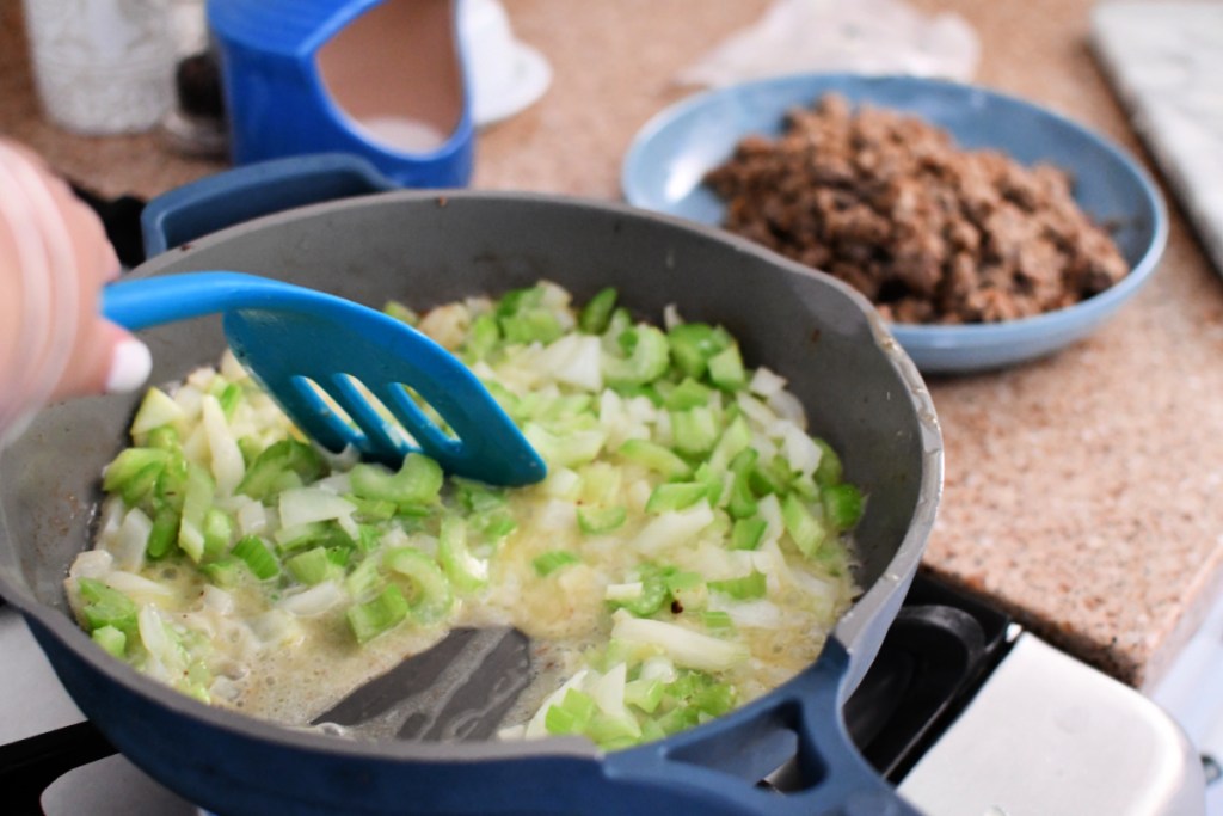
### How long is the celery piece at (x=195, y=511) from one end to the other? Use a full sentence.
In the real world, the longest dimension of the celery piece at (x=195, y=511) is about 2.8cm.

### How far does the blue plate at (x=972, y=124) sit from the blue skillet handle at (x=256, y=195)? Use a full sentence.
The actual distance between the blue skillet handle at (x=256, y=195) and the blue plate at (x=972, y=124) is close to 33.5cm.

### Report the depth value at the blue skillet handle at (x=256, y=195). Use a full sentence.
The distance between the lens and the blue skillet handle at (x=256, y=195) is 61.0cm.

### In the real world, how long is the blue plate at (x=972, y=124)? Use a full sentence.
The longest measurement of the blue plate at (x=972, y=124) is around 21.6cm.

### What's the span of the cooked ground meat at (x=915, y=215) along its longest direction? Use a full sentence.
Tip to tip, the cooked ground meat at (x=915, y=215) measures about 15.4cm.

